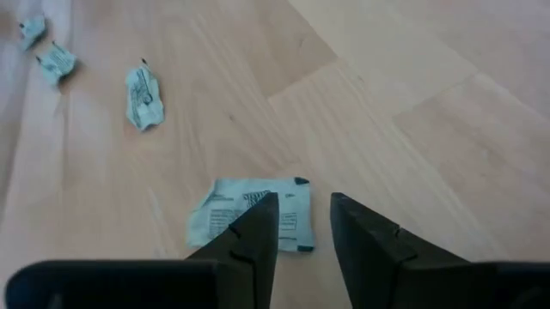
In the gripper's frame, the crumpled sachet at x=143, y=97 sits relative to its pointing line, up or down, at 0.027 m up.
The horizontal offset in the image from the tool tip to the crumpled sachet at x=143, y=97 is 0.102 m to the left.
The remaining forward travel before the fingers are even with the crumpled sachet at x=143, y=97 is 0.095 m.
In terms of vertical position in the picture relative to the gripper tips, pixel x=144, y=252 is further down.
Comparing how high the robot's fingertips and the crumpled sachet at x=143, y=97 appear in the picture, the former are lower.
